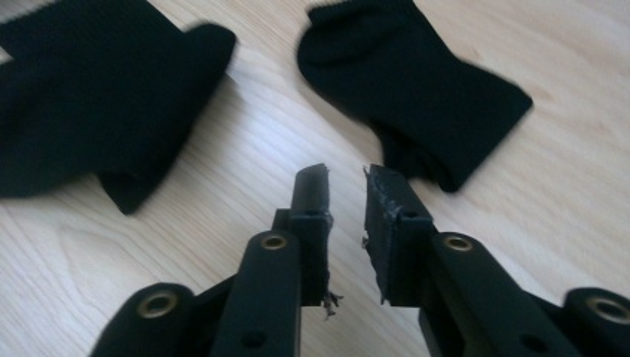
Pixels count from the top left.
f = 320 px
From the lens, the surface at 263,39 is about 7.6 inches away.
From the lens, the surface at 216,58 is about 6.4 inches away.
From the lens, the surface at 569,216 is about 6.5 inches away.
